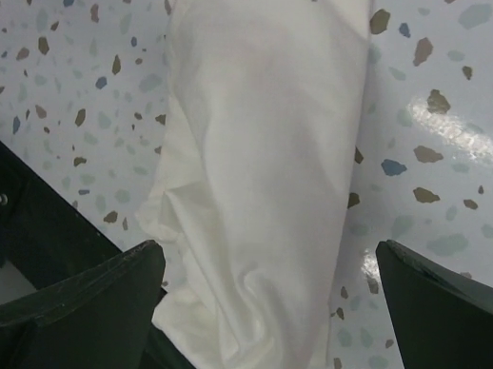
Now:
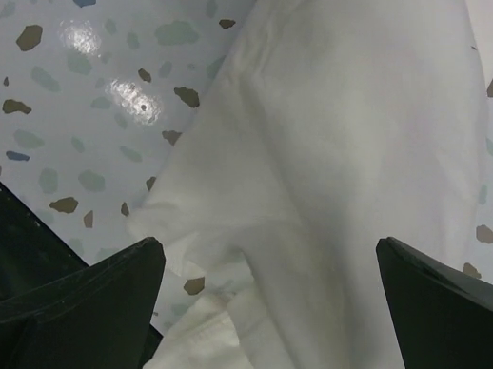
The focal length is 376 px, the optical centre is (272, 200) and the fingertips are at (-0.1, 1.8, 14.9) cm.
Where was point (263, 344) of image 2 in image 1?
[190, 266]
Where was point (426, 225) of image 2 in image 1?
[287, 141]
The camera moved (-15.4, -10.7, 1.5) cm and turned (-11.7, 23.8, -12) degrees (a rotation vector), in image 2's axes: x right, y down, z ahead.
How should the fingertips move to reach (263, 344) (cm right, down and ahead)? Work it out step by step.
Match in image 1: (190, 266)
Lens distortion: small
Without the rotation = (190, 266) rotated by (11.7, -23.8, 12) degrees = (-6, 153)
Shift in x = -6 − 263 = -269 px
Pixels from centre = -6 − 272 = -278 px
Depth = (focal length × move right − pixels from centre × move ahead) ÷ shift = (376 × (-15.4) − (-278) × 1.5) ÷ (-269) = (-5790.4 − (-417)) ÷ (-269) = -5373.4 ÷ (-269) = 20.0 cm
Right of the camera = (x − centre x) × depth ÷ focal length = (263 − 272) × 20.0 ÷ 376 = -0.5 cm
Down from the camera = (y − centre y) × depth ÷ focal length = (344 − 200) × 20.0 ÷ 376 = 7.7 cm
From the fingertips = (right, down, depth) − fingertips = (-0.5, 7.7, 20.0) − (-0.1, 1.8, 14.9) = (-0.4, 5.9, 5.1) cm
Between the fingers? no
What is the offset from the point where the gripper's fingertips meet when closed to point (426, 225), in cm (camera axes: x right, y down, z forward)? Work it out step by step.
Match in image 1: (287, 141)
Lens distortion: small
Without the rotation = (287, 141) rotated by (11.7, -23.8, 12) degrees = (144, 38)
Shift in x = 144 − 426 = -282 px
Pixels from centre = 144 − 272 = -128 px
Depth = (focal length × move right − pixels from centre × move ahead) ÷ shift = (376 × (-15.4) − (-128) × 1.5) ÷ (-282) = (-5790.4 − (-192)) ÷ (-282) = -5598.4 ÷ (-282) = 19.9 cm
Right of the camera = (x − centre x) × depth ÷ focal length = (426 − 272) × 19.9 ÷ 376 = 8.2 cm
Down from the camera = (y − centre y) × depth ÷ focal length = (225 − 200) × 19.9 ÷ 376 = 1.3 cm
From the fingertips = (right, down, depth) − fingertips = (8.2, 1.3, 19.9) − (-0.1, 1.8, 14.9) = (8.3, -0.5, 5.0) cm
Between the fingers? no
